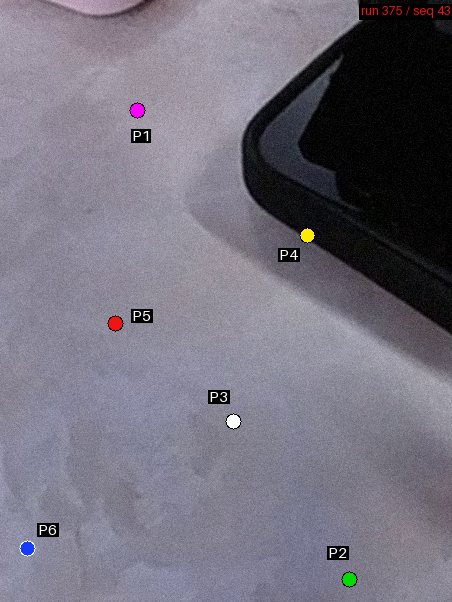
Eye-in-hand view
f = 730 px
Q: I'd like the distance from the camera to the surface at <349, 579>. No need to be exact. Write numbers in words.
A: One hundred fifteen millimetres
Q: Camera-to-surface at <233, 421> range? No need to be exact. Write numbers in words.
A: One hundred thirty-two millimetres
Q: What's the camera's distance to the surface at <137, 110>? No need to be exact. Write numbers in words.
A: One hundred seventy-seven millimetres
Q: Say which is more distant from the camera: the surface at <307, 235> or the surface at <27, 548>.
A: The surface at <307, 235>
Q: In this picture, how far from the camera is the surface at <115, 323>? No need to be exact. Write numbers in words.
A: One hundred forty-six millimetres
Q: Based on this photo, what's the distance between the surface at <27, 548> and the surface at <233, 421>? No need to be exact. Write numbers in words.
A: Forty-four millimetres
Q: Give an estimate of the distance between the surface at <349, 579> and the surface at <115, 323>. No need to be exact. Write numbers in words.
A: Sixty-eight millimetres
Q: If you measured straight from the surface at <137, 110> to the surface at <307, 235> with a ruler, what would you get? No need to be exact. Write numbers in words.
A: Fifty-nine millimetres
